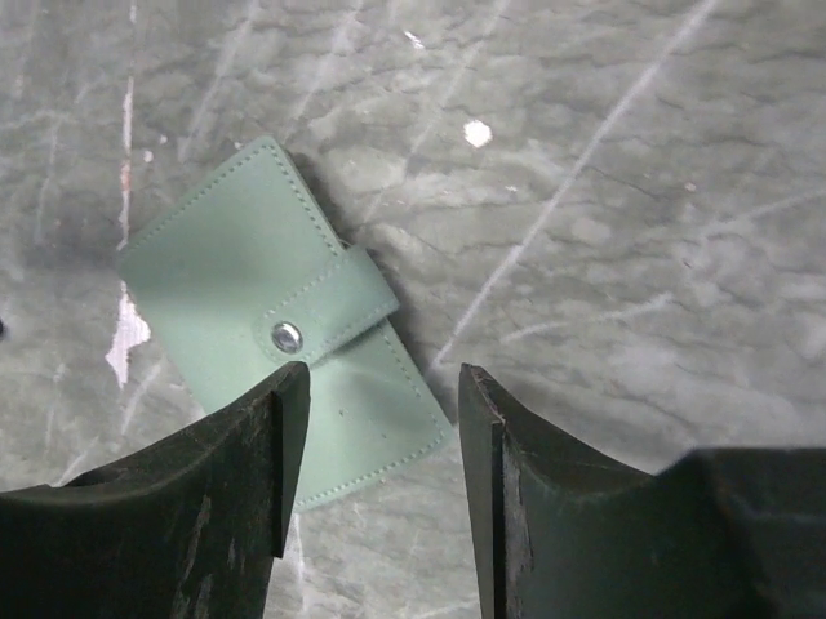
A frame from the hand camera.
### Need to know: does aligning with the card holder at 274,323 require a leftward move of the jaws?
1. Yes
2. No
1

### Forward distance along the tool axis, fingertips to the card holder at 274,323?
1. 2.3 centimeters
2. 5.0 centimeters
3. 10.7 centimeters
1

